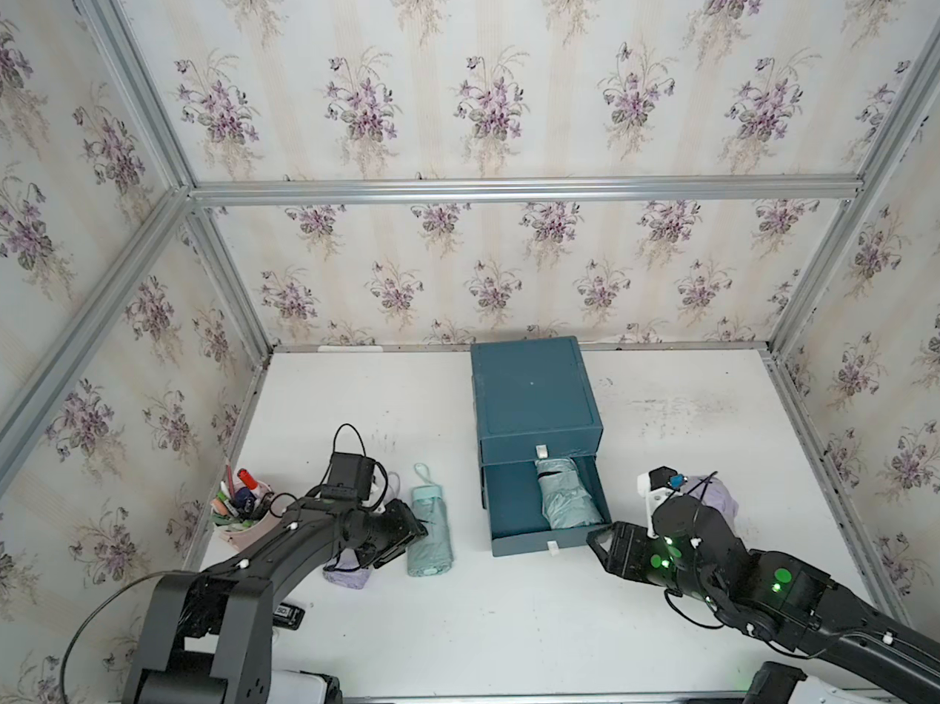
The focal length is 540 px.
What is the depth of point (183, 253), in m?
0.988
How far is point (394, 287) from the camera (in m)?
1.156
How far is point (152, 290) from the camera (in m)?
0.894
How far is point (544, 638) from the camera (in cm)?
83.6
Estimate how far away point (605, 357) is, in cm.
128.4
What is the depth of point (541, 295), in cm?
117.8
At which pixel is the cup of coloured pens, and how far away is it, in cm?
(238, 494), 87.8 cm
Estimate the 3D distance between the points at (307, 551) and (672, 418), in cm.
77.6
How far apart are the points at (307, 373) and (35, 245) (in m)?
0.558
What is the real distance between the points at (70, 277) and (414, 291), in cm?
58.9
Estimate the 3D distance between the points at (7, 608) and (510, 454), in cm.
64.0
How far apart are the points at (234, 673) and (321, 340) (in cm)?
92.1
